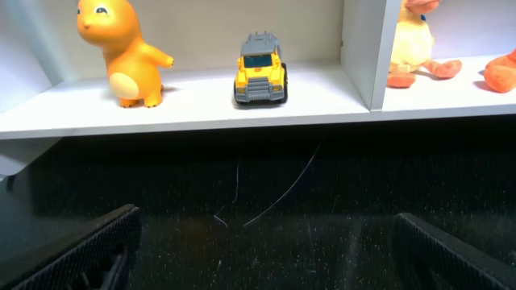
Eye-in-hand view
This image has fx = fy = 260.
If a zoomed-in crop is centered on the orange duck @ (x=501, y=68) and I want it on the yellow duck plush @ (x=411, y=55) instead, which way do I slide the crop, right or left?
Left

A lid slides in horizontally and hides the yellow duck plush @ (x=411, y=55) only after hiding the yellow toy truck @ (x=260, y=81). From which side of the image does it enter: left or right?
Left

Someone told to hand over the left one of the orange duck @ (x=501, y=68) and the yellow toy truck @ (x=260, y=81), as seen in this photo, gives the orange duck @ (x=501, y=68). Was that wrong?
Yes

